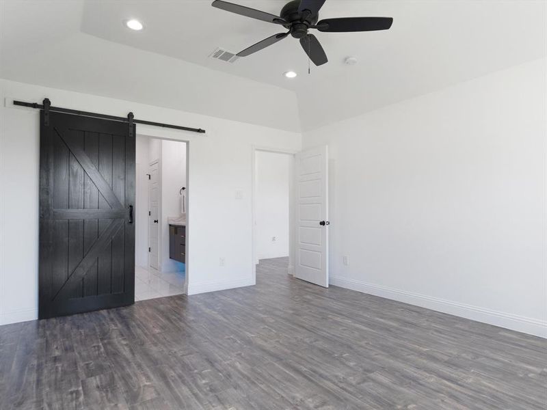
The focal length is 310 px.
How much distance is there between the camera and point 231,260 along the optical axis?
476 cm

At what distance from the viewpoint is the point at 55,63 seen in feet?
10.7

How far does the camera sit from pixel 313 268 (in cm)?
503

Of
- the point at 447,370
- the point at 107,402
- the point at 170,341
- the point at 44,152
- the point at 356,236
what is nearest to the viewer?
the point at 107,402

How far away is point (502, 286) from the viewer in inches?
123

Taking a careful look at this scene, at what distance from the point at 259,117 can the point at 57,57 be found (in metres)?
2.65

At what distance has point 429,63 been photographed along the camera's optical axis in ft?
11.1

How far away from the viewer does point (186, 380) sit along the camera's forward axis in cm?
215

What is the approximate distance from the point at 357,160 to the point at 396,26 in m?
1.94

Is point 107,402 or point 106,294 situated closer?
point 107,402

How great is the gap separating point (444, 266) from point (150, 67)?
410 cm

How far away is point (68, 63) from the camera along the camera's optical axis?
329 centimetres

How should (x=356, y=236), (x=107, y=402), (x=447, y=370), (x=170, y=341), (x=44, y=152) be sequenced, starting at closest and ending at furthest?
(x=107, y=402), (x=447, y=370), (x=170, y=341), (x=44, y=152), (x=356, y=236)

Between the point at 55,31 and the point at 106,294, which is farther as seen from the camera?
the point at 106,294

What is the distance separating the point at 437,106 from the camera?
3682mm

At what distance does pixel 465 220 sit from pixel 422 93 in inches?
63.1

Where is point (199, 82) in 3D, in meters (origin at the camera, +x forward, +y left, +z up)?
(4.02, 0.96, 1.58)

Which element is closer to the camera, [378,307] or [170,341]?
[170,341]

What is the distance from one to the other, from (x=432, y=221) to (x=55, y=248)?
433 centimetres

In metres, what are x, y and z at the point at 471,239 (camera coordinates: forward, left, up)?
(3.36, -2.14, -0.37)

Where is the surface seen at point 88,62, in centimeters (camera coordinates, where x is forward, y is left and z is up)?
(335, 199, 153)

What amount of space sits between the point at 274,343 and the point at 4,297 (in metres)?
2.83

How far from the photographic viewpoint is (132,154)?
3.95m
